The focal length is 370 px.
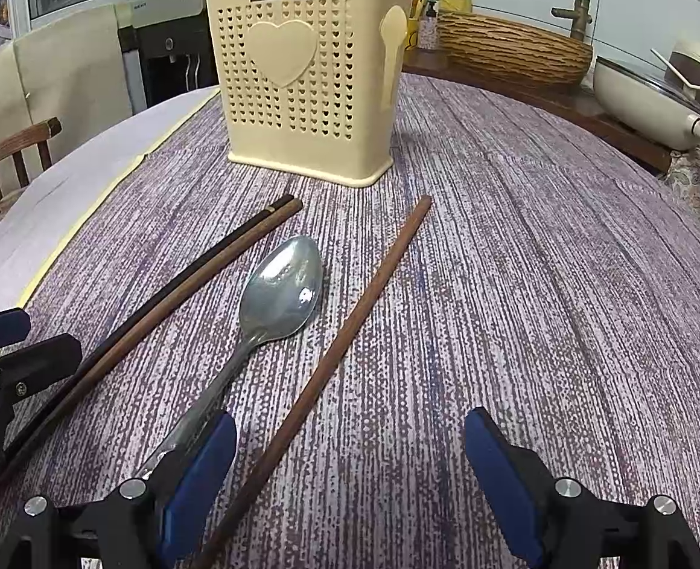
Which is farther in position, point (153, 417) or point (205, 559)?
point (153, 417)

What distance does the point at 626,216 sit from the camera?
0.857 ft

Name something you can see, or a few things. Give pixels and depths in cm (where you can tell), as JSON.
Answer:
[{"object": "single brown chopstick", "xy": [343, 337], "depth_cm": 15.8}, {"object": "pan", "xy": [651, 95]}, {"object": "metal spoon", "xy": [277, 301], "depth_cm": 15.4}, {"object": "cream perforated utensil holder", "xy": [310, 74], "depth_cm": 21.5}]

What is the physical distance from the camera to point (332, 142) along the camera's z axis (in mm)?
244

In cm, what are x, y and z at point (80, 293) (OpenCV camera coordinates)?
(-15.9, 0.2, 17.7)

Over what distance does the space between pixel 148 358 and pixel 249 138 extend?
195 mm

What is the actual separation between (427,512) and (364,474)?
0.03m

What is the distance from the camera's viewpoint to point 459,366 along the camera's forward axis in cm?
15.1

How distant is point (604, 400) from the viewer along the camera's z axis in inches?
5.34

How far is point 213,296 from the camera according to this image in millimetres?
178

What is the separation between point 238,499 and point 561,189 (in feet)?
1.08

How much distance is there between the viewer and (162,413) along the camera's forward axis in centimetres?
12.9

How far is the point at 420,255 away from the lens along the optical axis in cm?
20.4

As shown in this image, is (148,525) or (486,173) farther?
(486,173)

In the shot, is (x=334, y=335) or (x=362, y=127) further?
(x=362, y=127)

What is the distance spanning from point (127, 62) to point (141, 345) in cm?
101.9

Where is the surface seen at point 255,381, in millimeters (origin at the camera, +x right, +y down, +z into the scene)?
(-38, 39, 143)

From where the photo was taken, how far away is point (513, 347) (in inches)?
6.24
